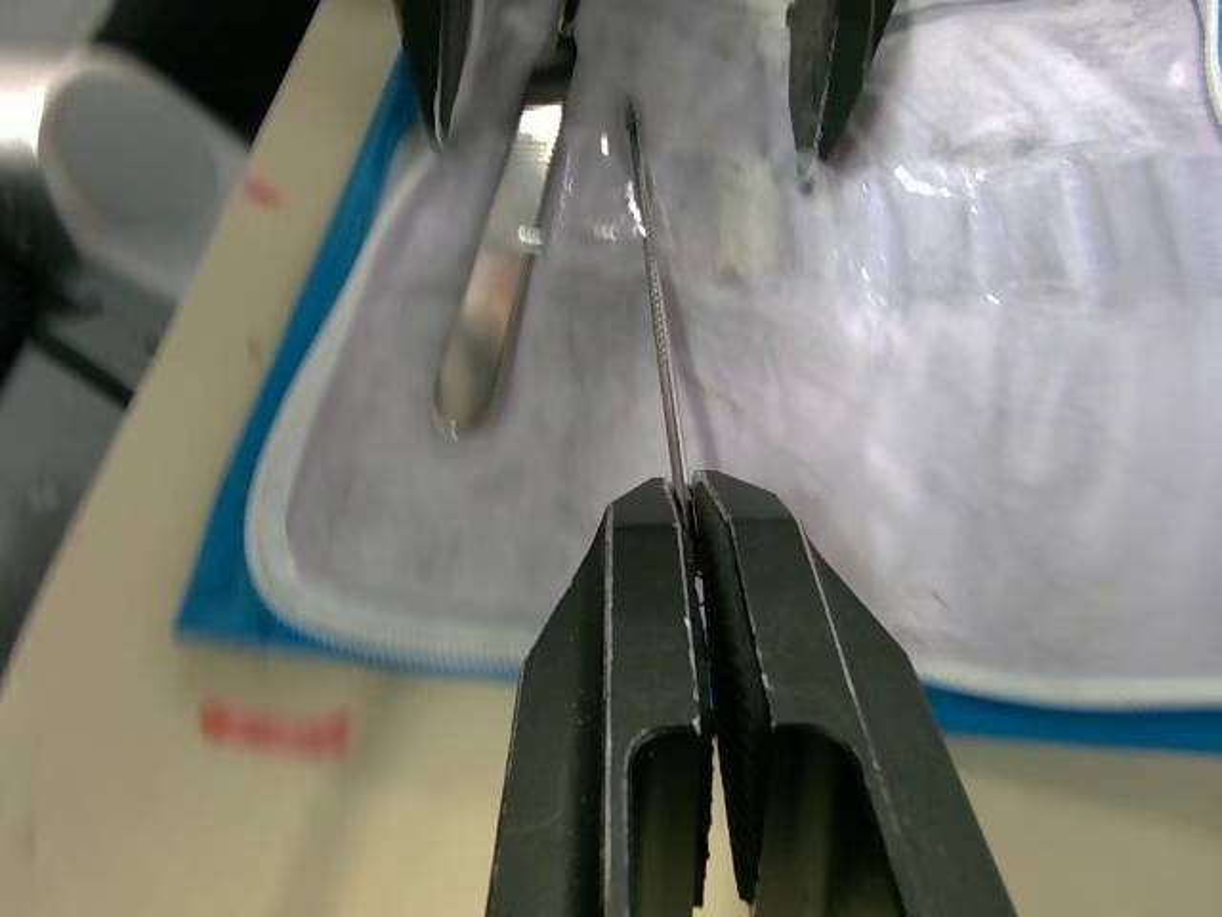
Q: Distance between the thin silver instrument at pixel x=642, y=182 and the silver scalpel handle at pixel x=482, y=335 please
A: Approx. 4.9 cm
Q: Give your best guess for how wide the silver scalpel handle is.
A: Approx. 1.0 cm
